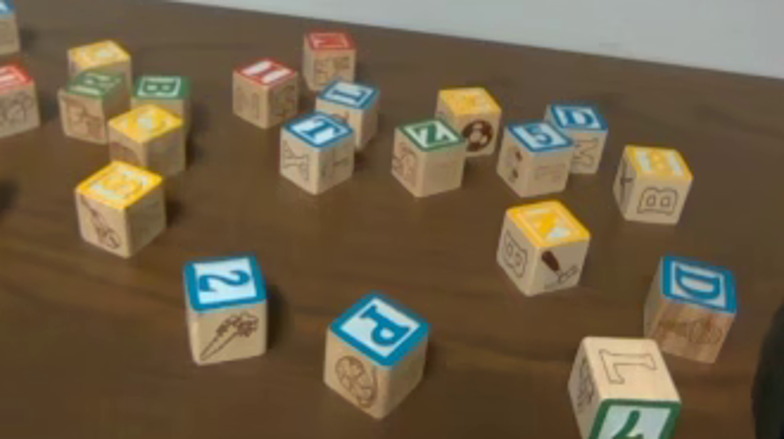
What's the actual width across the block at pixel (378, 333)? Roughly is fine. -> roughly 0.04m
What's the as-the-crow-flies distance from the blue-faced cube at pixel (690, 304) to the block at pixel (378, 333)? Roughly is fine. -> It's about 0.14m.
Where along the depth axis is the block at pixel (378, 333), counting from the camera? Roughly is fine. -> Somewhere near 0.29m.
